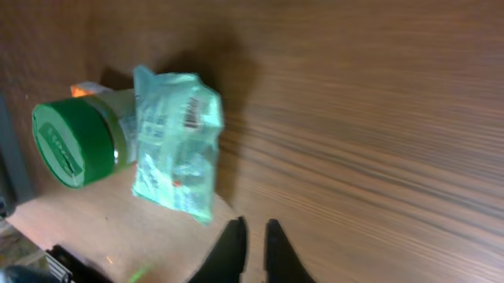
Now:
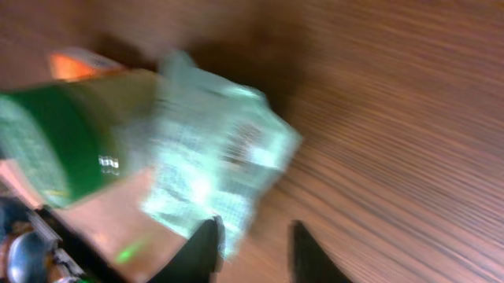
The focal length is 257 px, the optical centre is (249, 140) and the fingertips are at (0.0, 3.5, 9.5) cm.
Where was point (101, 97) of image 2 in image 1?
[105, 102]
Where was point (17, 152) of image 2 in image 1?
[47, 154]
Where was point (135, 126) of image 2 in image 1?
[127, 123]
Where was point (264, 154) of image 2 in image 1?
[207, 118]
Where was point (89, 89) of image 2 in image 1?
[98, 97]
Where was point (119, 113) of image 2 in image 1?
[118, 111]
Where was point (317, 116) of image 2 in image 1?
[242, 89]
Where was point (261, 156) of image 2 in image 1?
[206, 120]
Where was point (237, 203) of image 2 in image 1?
[200, 161]
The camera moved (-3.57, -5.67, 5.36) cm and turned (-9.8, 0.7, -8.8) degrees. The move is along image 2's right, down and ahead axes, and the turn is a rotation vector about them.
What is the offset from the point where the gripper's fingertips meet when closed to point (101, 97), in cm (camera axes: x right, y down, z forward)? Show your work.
Match in image 1: (105, 102)
Lens distortion: small
With the camera's turn undone = (105, 102) rotated by (9.8, -0.7, 8.8) degrees = (105, 32)
Disparity in y = 32 - 97 = -65 px
Pixels from centre = 32 - 140 = -108 px
Depth = (focal length * move down - pixels from centre * move ahead) / disparity = (257 * (-5.67) - (-108) * 5.36) / (-65) = (-1457.19 - (-578.88)) / (-65) = -878.31 / (-65) = 13.5 cm
Right of the camera = (x - centre x) * depth / focal length = (101 - 249) * 13.5 / 257 = -7.8 cm
Down from the camera = (y - centre y) * depth / focal length = (97 - 140) * 13.5 / 257 = -2.3 cm
From the fingertips = (right, down, depth) - fingertips = (-7.8, -2.3, 13.5) - (0.0, 3.5, 9.5) = (-7.8, -5.8, 4.0) cm
Between the fingers? no
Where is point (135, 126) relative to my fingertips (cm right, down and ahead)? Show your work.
Match in image 1: (127, 123)
Lens distortion: small
With the camera's turn undone = (127, 123) rotated by (9.8, -0.7, 8.8) degrees = (127, 58)
Disparity in y = 58 - 126 = -68 px
Pixels from centre = 58 - 140 = -82 px
Depth = (focal length * move down - pixels from centre * move ahead) / disparity = (257 * (-5.67) - (-82) * 5.36) / (-68) = (-1457.19 - (-439.52)) / (-68) = -1017.67 / (-68) = 15.0 cm
Right of the camera = (x - centre x) * depth / focal length = (135 - 249) * 15.0 / 257 = -6.7 cm
Down from the camera = (y - centre y) * depth / focal length = (126 - 140) * 15.0 / 257 = -0.8 cm
From the fingertips = (right, down, depth) - fingertips = (-6.7, -0.8, 15.0) - (0.0, 3.5, 9.5) = (-6.7, -4.3, 5.5) cm
Between the fingers? no
